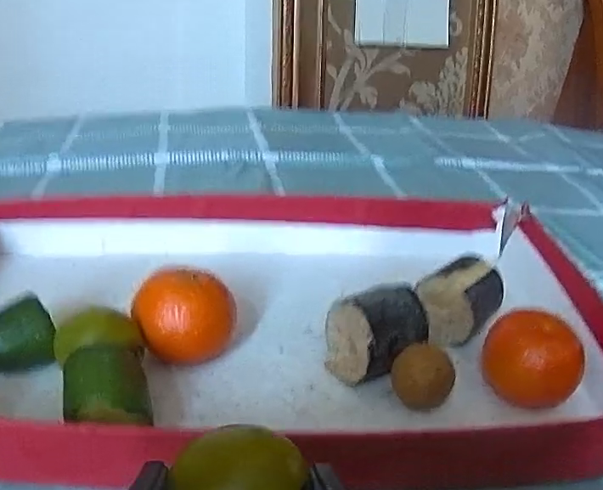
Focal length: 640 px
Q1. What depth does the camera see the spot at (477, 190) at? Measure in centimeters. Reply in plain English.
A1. The camera sees the spot at (477, 190) at a depth of 50.0 cm.

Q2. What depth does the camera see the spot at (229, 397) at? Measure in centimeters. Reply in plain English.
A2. The camera sees the spot at (229, 397) at a depth of 24.9 cm.

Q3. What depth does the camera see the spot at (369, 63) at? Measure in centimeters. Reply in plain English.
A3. The camera sees the spot at (369, 63) at a depth of 94.7 cm.

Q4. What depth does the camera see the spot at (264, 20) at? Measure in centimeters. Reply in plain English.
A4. The camera sees the spot at (264, 20) at a depth of 88.2 cm.

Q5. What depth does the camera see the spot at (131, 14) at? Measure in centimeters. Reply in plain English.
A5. The camera sees the spot at (131, 14) at a depth of 84.9 cm.

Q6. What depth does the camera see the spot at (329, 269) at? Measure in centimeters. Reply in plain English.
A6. The camera sees the spot at (329, 269) at a depth of 34.8 cm.

